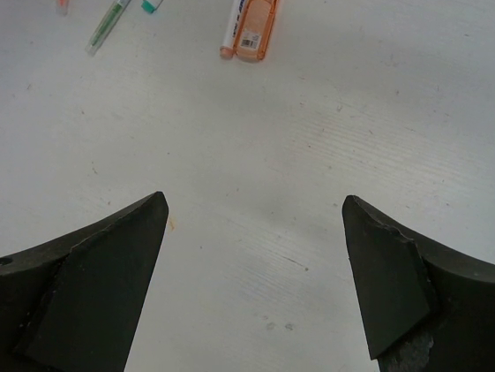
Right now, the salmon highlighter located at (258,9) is 20.1 cm from the gripper tips.
